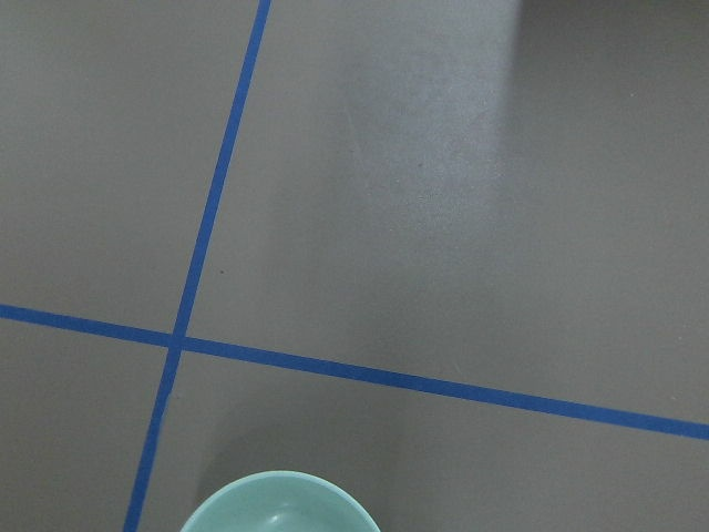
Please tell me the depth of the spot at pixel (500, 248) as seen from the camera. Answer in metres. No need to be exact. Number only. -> 0.38
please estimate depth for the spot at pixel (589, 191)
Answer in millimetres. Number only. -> 390
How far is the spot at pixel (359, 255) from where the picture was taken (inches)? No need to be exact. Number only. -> 15
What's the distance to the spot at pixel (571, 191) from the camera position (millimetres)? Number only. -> 391
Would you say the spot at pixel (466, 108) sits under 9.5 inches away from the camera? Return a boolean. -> False
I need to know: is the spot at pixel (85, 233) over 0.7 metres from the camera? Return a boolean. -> False
